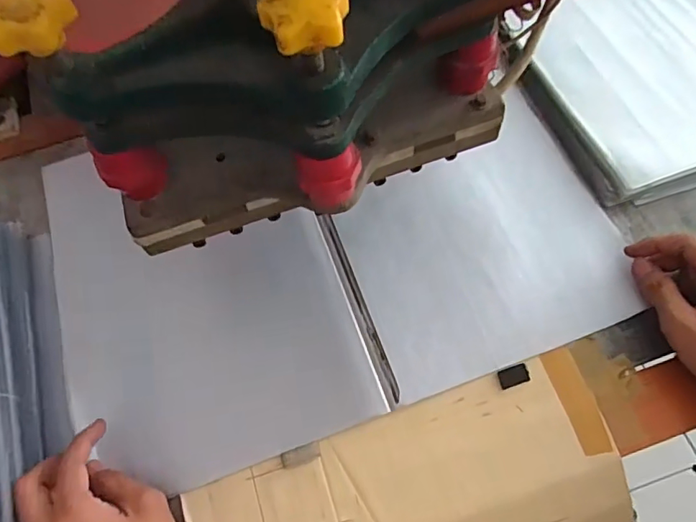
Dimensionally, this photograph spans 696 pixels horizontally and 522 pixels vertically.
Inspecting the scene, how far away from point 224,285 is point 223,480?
148 mm

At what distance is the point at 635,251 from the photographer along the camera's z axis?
39.1 cm

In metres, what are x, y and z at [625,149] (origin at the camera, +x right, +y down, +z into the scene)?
(0.243, -0.098, 0.438)

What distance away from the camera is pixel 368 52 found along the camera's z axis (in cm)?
24.9

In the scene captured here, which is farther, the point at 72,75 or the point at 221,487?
the point at 221,487

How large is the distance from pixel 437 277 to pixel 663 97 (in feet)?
0.884

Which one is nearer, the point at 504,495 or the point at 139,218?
the point at 139,218

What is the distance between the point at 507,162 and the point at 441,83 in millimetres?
154

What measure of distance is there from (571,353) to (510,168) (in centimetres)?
16.9

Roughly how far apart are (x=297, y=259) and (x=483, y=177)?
0.597 ft

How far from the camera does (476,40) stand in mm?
306

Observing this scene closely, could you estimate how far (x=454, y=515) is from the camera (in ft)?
1.143

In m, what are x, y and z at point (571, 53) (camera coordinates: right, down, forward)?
(0.215, -0.200, 0.482)

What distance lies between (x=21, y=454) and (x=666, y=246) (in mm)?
487

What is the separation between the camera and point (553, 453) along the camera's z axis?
1.174 feet

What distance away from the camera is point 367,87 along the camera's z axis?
26.6cm

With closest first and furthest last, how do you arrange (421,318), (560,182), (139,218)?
(139,218), (421,318), (560,182)

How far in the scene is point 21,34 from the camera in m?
0.210

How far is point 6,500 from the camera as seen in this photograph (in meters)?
0.323

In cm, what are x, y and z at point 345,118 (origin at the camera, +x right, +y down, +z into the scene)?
(-0.1, -7.5, 26.4)

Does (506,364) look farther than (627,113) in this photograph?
No

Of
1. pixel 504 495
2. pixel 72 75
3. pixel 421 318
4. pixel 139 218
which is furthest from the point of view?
pixel 421 318

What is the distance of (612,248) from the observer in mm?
407
